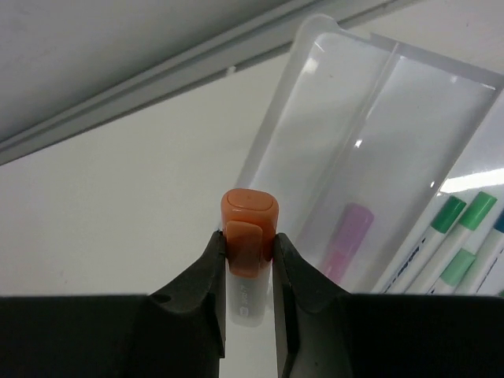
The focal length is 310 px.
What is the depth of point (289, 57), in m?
0.29
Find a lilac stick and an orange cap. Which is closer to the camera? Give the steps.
Lilac stick: at (351, 231), depth ≈ 29.5 cm
Orange cap: at (249, 211), depth ≈ 11.7 cm
Comparison: 11.7 < 29.5
Closer: orange cap
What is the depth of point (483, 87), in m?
0.24
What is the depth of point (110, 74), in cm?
42.5
